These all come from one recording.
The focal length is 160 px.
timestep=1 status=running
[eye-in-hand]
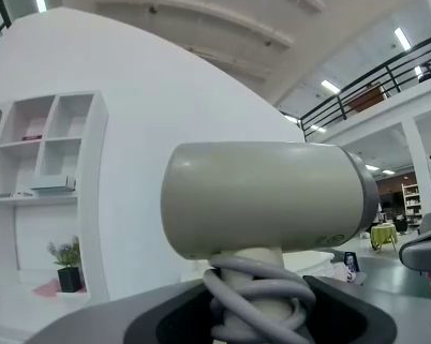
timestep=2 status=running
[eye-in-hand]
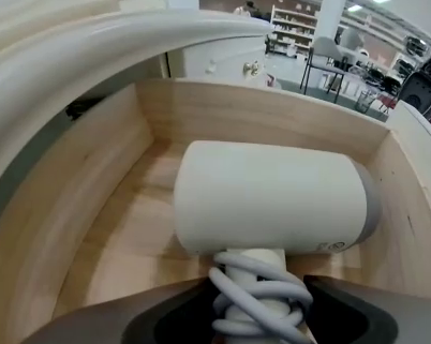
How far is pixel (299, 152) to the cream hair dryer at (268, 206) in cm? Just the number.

3.7

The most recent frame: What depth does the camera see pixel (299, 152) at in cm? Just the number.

7.9

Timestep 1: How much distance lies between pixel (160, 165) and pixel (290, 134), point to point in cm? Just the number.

132.0

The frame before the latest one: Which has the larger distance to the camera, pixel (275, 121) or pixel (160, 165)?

pixel (275, 121)

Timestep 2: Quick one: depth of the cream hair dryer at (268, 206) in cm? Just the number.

6.5

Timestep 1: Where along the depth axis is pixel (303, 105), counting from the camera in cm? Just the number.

528.4

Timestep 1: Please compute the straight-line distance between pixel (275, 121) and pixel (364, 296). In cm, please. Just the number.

176.7

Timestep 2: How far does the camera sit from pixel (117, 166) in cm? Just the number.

16.3

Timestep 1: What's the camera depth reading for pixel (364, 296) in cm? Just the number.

4.0

